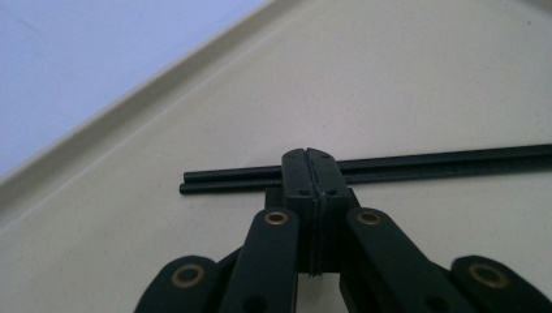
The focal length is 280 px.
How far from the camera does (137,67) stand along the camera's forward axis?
0.14 meters

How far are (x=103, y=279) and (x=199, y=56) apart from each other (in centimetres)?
10.1

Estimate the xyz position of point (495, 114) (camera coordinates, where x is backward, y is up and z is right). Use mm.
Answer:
(-132, 20, 104)

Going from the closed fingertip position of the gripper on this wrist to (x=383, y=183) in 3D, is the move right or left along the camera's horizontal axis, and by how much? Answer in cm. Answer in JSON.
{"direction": "right", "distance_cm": 3.5}

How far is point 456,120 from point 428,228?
0.182 feet

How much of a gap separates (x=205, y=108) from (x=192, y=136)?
1.5cm

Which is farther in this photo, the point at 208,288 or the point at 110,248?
the point at 110,248

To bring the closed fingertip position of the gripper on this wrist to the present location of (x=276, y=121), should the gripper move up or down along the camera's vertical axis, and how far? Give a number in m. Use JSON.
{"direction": "up", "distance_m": 0.023}

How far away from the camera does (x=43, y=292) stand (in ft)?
0.32

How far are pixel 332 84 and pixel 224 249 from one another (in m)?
0.09

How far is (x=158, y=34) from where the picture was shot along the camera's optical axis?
6.06 inches

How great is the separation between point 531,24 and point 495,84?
0.06 metres

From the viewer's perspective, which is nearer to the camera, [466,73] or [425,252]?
[425,252]

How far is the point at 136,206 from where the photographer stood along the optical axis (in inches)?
4.33

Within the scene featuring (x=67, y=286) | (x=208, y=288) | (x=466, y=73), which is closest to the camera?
(x=208, y=288)

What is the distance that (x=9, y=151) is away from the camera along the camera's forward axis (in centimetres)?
12.1

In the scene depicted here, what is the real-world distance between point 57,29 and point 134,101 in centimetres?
8.1

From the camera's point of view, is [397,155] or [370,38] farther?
[370,38]

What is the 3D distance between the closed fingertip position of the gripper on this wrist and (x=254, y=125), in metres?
0.03

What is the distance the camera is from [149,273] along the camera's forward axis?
0.10m

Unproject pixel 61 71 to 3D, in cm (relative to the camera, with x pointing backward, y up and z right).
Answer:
(-14.2, 4.3, -10.8)

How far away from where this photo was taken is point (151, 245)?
0.340 feet

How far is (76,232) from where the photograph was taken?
0.10 metres

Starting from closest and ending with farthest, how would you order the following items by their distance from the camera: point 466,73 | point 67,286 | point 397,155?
point 67,286 → point 397,155 → point 466,73

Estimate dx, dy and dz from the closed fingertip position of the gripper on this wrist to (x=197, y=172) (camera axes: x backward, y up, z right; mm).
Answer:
(-1, 1, -42)

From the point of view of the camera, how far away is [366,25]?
15.7cm

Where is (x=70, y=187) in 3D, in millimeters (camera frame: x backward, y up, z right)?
(-113, -12, -83)
